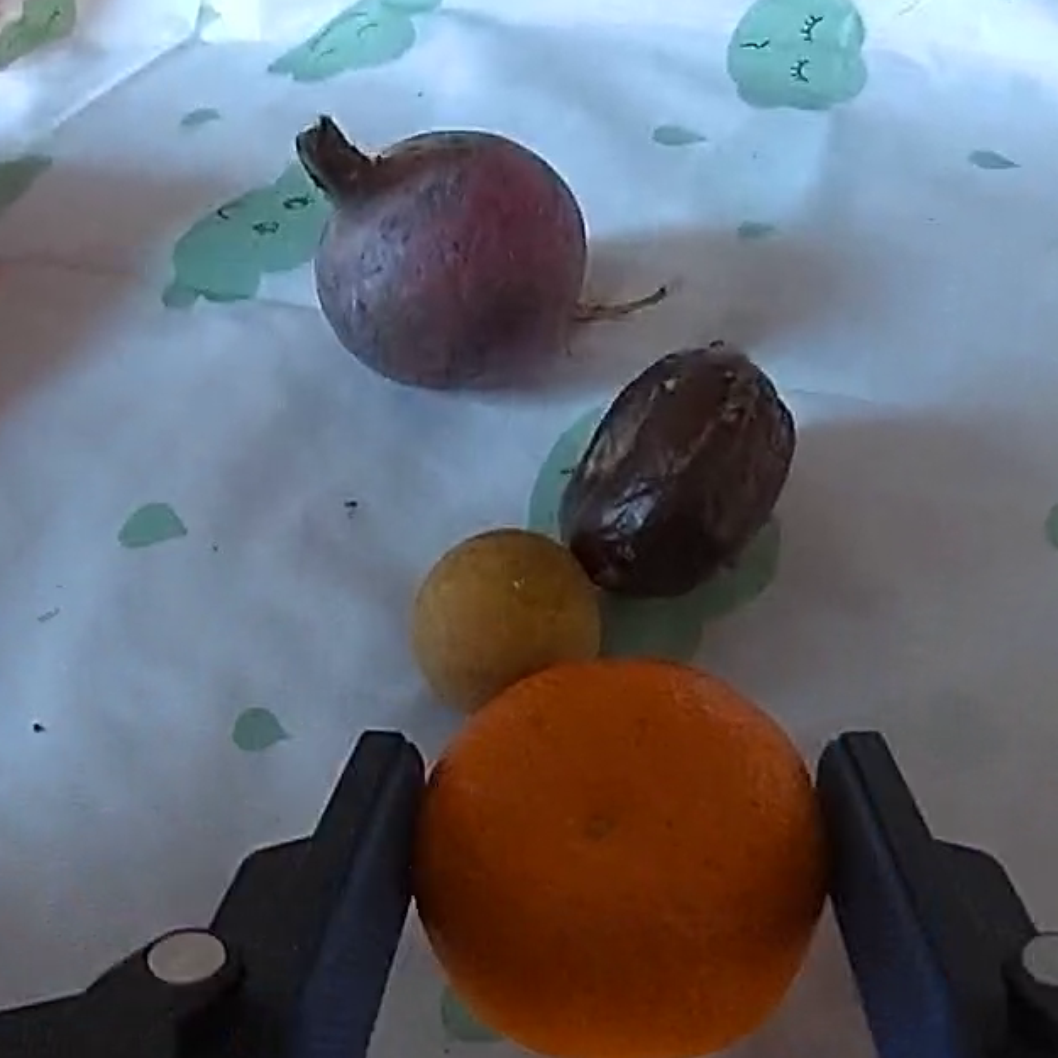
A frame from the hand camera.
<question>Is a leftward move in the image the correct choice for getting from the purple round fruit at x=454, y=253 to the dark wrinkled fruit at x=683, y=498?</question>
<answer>no</answer>
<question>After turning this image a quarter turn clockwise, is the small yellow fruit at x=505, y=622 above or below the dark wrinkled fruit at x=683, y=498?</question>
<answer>above</answer>
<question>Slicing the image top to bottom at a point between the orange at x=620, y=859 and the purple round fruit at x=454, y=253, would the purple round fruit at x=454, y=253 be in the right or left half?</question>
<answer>left</answer>
